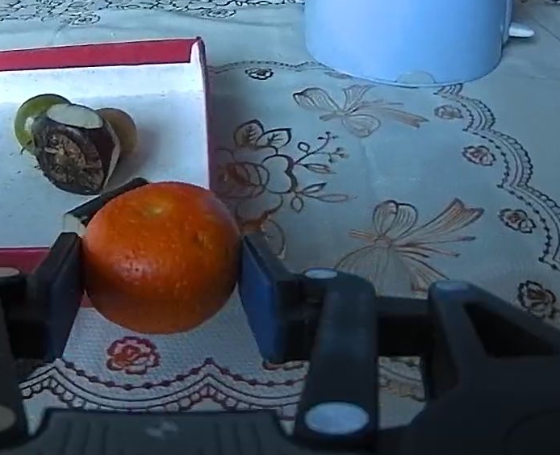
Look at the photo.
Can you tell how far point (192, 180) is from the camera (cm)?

It's 28.6 centimeters away.

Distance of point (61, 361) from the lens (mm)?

The camera is 199 millimeters from point (61, 361).

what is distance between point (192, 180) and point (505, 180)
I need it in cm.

Estimated: 15.5 centimeters.

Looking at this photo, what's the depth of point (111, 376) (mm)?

Looks like 197 millimeters.

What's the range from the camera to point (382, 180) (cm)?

It's about 28.9 centimeters away.

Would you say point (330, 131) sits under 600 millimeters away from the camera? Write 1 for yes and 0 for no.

1

